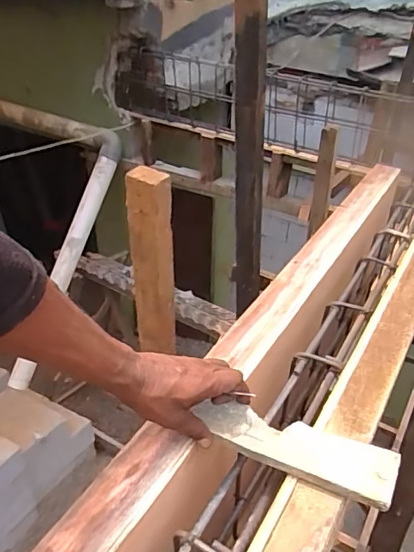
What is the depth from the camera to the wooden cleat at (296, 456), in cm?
54.0
